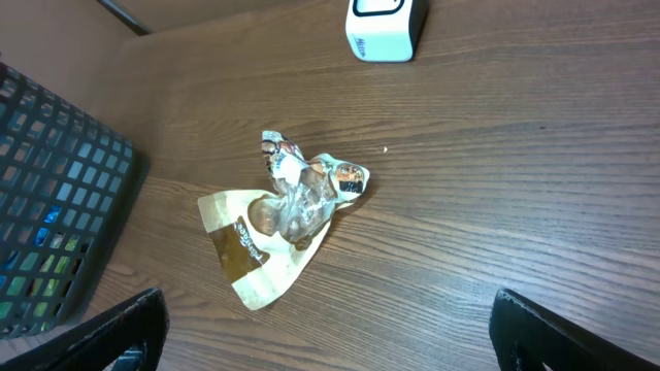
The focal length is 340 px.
**Question:** please estimate depth for pixel 533,77
Answer in cm. No need to be exact. Number only.
**Answer:** 37

**Question:** What is the depth value of pixel 369,306? Answer in cm. No need to be exact. Number only.
**Answer:** 36

**Question:** What's the z-distance of pixel 366,318 from the camera? Answer in cm. No need to be exact. Number only.
**Answer:** 36

**Question:** Check if pixel 259,300 is closer to camera than pixel 201,288. Reply YES or NO.
**Answer:** YES

**Question:** depth from camera for pixel 189,236
Answer in cm. No need to be exact. Number only.
**Answer:** 53

**Question:** Checking: how far is pixel 80,241 from my camera right now? Answer in cm. No need to be exact. Number only.
**Answer:** 55

**Question:** For the log: distance between pixel 80,241 and pixel 369,306? Answer in cm. No need to be exact. Number only.
**Answer:** 49

